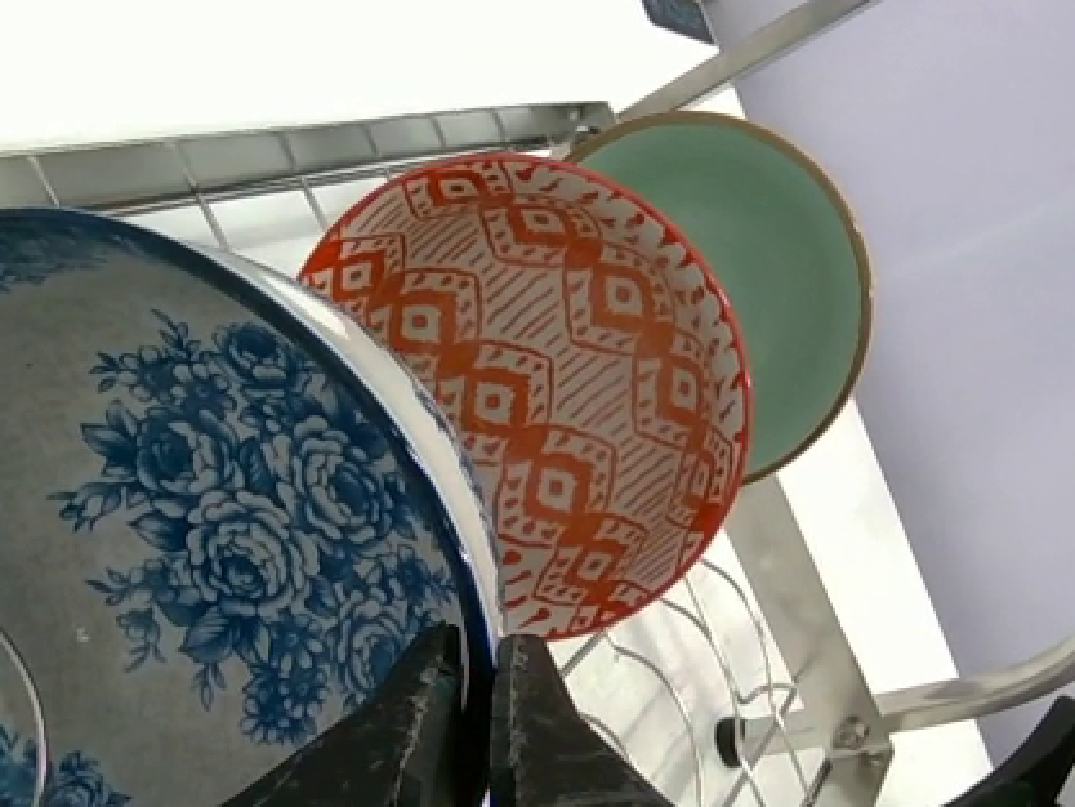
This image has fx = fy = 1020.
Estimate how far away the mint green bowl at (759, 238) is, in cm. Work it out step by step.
Actual span ≈ 10.6 cm
Edges: (670, 114), (837, 411)
Span in pixels = sqrt((837 - 670)^2 + (411 - 114)^2) = 341 px
Distance from the camera = focal length * actual span / span in pixels = 1020 * 10.6 / 341 = 31.7 cm
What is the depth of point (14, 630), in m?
0.175
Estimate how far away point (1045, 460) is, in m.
0.730
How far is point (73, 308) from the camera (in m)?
0.150
